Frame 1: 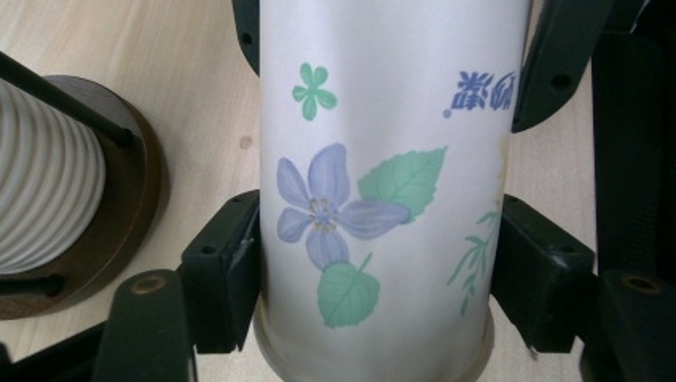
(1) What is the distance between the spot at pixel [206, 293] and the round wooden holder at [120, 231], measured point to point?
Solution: About 102 mm, straight-line.
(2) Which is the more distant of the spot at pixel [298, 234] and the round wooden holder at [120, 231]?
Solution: The round wooden holder at [120, 231] is deeper.
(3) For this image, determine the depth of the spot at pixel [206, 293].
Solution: Depth: 60 mm.
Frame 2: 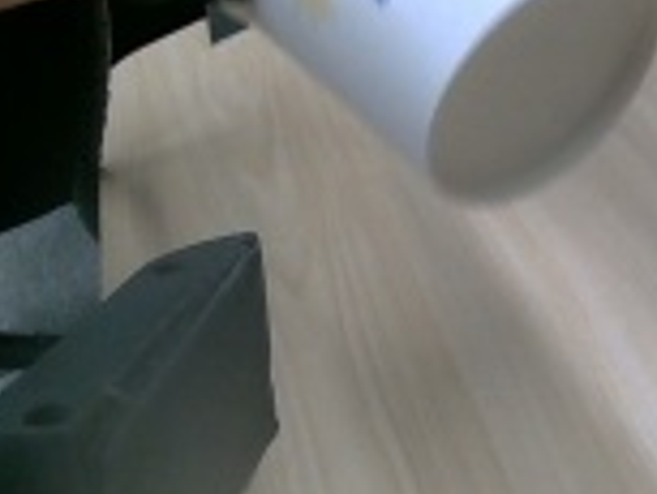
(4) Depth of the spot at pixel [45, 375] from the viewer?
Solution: It's roughly 76 mm from the lens.
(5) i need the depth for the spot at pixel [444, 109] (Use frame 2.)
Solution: Depth: 149 mm.
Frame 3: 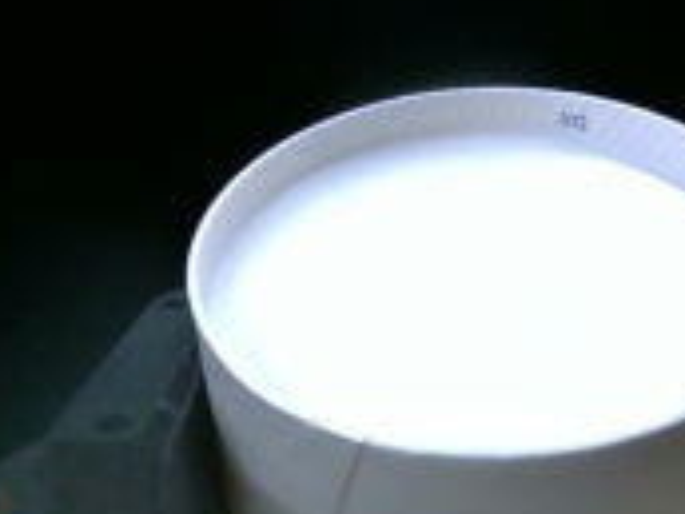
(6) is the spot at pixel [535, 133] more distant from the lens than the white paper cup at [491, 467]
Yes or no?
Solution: yes
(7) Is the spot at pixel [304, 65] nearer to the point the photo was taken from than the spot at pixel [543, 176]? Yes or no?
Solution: no
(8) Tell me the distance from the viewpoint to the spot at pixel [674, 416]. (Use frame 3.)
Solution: Looks like 61 mm.
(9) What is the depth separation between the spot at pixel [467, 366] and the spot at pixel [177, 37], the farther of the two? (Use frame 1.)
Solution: 106 mm farther.
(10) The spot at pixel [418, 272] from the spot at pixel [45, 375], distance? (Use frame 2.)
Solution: Somewhere around 228 mm.
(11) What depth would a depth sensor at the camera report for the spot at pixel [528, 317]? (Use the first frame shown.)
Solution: Around 65 mm.
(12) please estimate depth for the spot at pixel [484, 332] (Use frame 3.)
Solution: It's 74 mm away.
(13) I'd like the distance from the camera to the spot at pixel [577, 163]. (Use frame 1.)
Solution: I'd say 142 mm.
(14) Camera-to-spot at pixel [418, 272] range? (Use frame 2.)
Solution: Its depth is about 299 mm.
